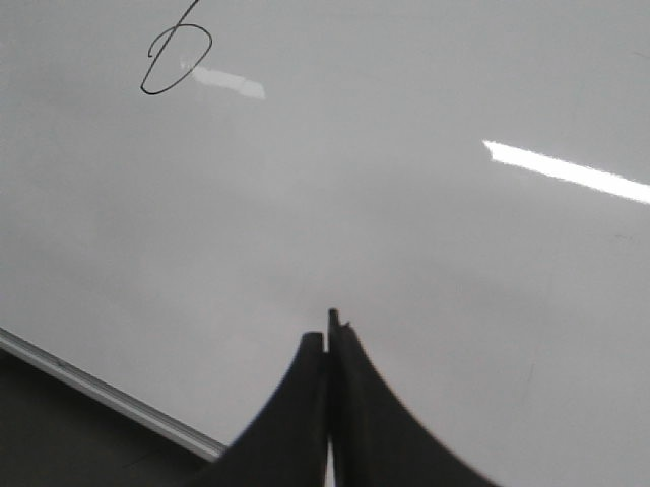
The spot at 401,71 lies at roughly 331 mm from the camera.
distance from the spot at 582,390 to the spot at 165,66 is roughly 367 mm
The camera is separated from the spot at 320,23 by 348 mm.
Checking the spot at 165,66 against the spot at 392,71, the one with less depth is the spot at 392,71.
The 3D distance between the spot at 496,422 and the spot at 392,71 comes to 235 mm.
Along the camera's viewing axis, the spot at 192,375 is 396 mm out.
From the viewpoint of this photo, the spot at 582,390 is 300 mm away.
